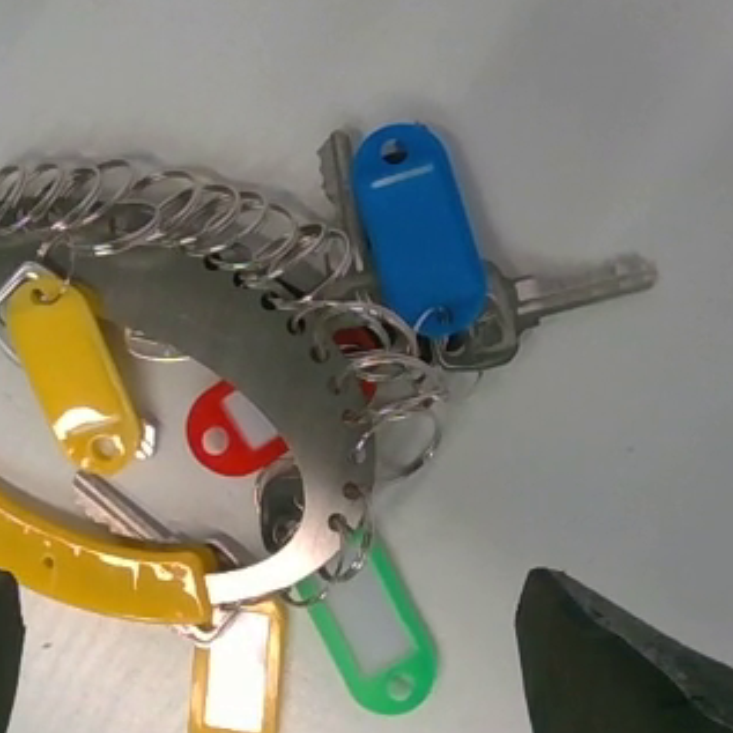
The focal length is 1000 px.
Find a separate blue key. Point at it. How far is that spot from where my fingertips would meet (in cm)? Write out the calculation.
Where the fingertips would meet: pixel (266, 589), depth ≈ 14.9 cm
Separate blue key: pixel (424, 248), depth ≈ 21.8 cm
Forward = object depth - fingertip depth = 21.8 - 14.9 = 6.9 cm
Right of the fingertips ≈ 3.4 cm
Down from the fingertips ≈ -6.7 cm
Straight-line distance = √(forward² + right² + down²) = √(6.9² + 3.4² + (-6.7)²) = 10.2 cm
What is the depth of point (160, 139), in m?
0.234
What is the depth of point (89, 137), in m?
0.237
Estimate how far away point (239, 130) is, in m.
0.232
